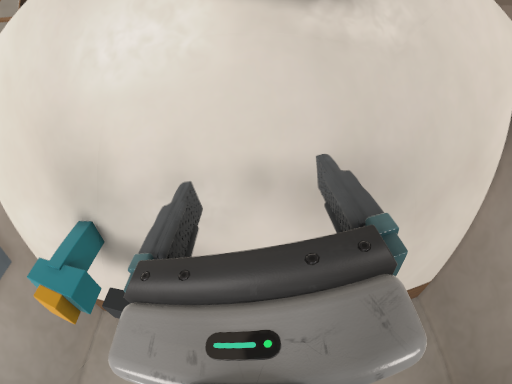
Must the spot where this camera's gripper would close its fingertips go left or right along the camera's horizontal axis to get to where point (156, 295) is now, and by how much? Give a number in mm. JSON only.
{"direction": "left", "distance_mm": 33}

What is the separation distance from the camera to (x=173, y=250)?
10.5 centimetres

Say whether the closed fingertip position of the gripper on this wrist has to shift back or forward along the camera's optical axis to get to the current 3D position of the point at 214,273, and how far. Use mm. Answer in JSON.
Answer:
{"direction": "back", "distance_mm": 91}

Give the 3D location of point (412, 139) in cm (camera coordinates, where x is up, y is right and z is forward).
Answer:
(8.0, 23.9, 23.8)

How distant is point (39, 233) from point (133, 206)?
465 mm

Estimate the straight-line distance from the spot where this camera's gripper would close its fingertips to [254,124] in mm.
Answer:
108

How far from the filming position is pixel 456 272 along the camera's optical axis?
1.773 meters

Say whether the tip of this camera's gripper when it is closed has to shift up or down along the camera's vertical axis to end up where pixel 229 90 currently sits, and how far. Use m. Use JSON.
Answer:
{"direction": "up", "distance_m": 0.109}

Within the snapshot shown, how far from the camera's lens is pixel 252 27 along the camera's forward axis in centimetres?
17.0

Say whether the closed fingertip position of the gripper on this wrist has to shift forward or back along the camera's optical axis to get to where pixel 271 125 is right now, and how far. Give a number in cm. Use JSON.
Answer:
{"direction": "forward", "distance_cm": 8.0}

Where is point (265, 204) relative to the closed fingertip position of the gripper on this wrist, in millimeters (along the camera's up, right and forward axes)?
(-25, 14, 143)

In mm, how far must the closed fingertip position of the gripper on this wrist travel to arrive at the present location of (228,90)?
126

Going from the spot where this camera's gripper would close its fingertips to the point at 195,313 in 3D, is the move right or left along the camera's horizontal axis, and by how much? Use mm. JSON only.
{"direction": "left", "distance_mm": 17}

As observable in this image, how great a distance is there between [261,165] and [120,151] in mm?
204

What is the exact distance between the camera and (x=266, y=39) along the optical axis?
178 millimetres

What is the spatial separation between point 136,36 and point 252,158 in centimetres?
22.0

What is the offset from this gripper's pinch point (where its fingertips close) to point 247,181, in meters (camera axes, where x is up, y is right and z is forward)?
(0.008, -0.011, 0.122)

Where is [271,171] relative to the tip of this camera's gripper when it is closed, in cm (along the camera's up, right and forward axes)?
(2.1, 2.1, 11.4)

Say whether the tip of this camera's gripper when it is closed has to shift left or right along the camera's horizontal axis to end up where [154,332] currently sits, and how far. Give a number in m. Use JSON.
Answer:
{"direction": "left", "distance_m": 0.029}

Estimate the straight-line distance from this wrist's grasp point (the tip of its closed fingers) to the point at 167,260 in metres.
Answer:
0.095
